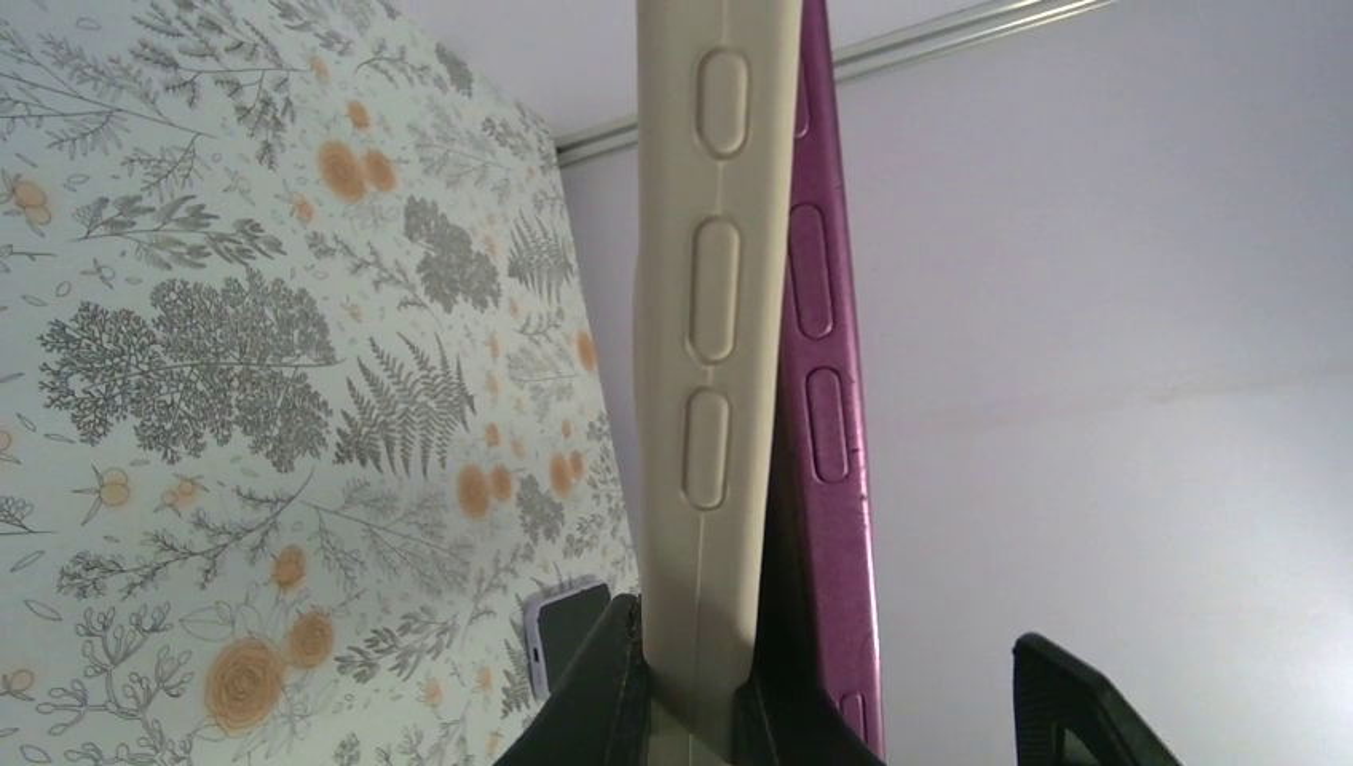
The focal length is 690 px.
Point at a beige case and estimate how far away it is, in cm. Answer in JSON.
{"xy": [717, 43], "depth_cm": 5.1}
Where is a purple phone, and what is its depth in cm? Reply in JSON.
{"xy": [819, 546], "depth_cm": 7.6}
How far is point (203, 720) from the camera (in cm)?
29.2
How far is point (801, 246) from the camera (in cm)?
7.0
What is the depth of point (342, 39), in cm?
47.1
